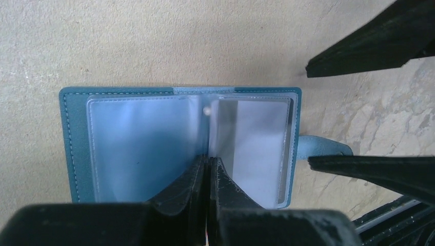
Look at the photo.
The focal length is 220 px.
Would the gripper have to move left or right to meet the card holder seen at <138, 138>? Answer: From what I can see, left.
